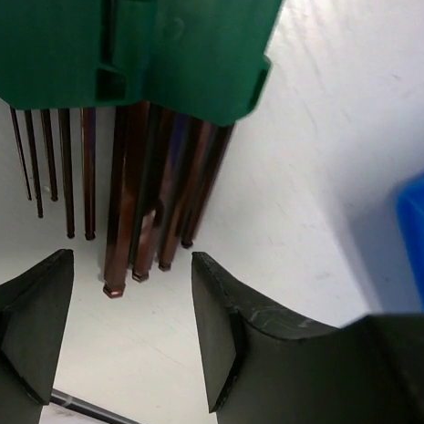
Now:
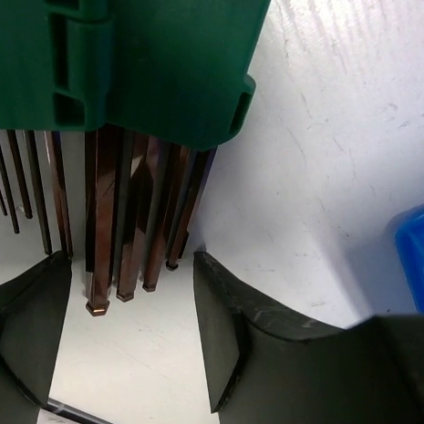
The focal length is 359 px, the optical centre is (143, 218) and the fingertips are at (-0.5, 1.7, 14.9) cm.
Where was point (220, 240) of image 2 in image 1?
[234, 214]
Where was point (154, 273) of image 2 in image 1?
[169, 252]
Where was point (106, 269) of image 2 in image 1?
[126, 248]
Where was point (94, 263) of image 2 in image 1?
[116, 242]
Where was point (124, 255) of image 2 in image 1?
[142, 235]
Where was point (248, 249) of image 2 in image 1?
[260, 222]
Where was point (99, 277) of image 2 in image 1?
[119, 257]
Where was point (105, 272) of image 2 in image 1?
[125, 251]
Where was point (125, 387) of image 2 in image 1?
[134, 374]
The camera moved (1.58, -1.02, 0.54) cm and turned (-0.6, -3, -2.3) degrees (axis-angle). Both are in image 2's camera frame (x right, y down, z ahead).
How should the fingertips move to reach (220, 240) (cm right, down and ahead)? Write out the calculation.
Same point in image 1: (234, 214)
Lens distortion: small
Without the rotation = (234, 214) rotated by (0.6, 3, 2.3) degrees = (254, 214)
Shift in x = 254 - 220 = 34 px
Pixels from centre = 254 - 143 = 111 px
Depth = (focal length · move right - pixels from centre · move ahead) / shift = (359 · 1.58 - 111 · 0.54) / 34 = (567.22 - 59.94) / 34 = 507.28 / 34 = 14.9 cm
Right of the camera = (x - centre x) · depth / focal length = (220 - 143) · 14.9 / 359 = 3.2 cm
Down from the camera = (y - centre y) · depth / focal length = (240 - 218) · 14.9 / 359 = 0.9 cm
Offset = (right, down, depth) - fingertips = (3.2, 0.9, 14.9) - (-0.5, 1.7, 14.9) = (3.7, -0.8, 0.0) cm
If I closed now, would that point be between the fingertips? maybe
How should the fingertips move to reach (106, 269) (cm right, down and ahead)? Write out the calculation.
Same point in image 1: (126, 248)
Lens distortion: small
Without the rotation = (126, 248) rotated by (0.6, 3, 2.3) degrees = (144, 244)
Shift in x = 144 - 106 = 38 px
Pixels from centre = 144 - 143 = 1 px
Depth = (focal length · move right - pixels from centre · move ahead) / shift = (359 · 1.58 - 1 · 0.54) / 38 = (567.22 - 0.54) / 38 = 566.68 / 38 = 14.9 cm
Right of the camera = (x - centre x) · depth / focal length = (106 - 143) · 14.9 / 359 = -1.5 cm
Down from the camera = (y - centre y) · depth / focal length = (269 - 218) · 14.9 / 359 = 2.1 cm
Offset = (right, down, depth) - fingertips = (-1.5, 2.1, 14.9) - (-0.5, 1.7, 14.9) = (-1.0, 0.4, 0.0) cm
If I closed now, would that point be between the fingertips? yes
